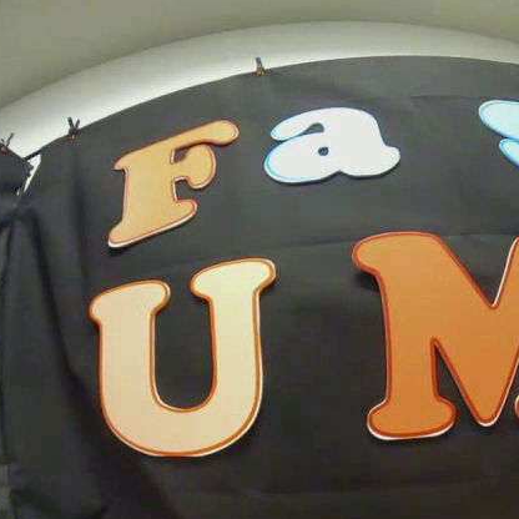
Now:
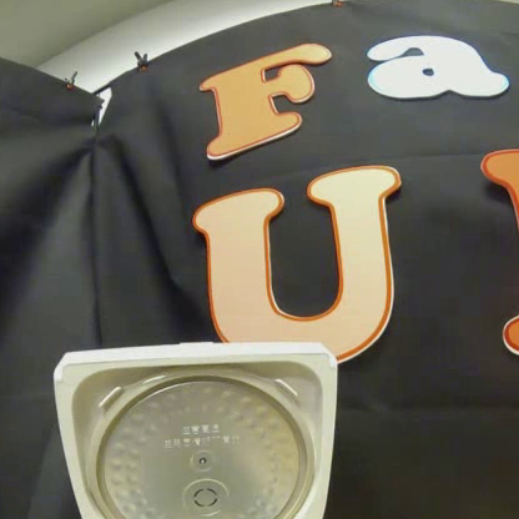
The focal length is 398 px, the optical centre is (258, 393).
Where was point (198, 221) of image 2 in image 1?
[94, 310]
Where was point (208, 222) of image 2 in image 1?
[102, 312]
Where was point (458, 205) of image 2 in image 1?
[329, 295]
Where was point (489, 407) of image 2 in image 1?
[359, 489]
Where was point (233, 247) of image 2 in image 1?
[123, 339]
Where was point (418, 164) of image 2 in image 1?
[295, 254]
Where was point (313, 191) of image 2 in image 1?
[195, 285]
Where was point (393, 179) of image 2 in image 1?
[268, 272]
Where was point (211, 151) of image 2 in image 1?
[112, 238]
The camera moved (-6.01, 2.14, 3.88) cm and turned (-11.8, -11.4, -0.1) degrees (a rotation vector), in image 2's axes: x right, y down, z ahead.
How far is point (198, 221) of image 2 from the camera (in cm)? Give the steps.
Same point in image 1: (94, 310)
Lens distortion: too large to triangulate
Depth by eye ~ 59.6 cm
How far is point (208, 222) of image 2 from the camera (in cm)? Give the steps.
Same point in image 1: (102, 312)
Lens distortion: too large to triangulate
Depth by eye ~ 58.7 cm
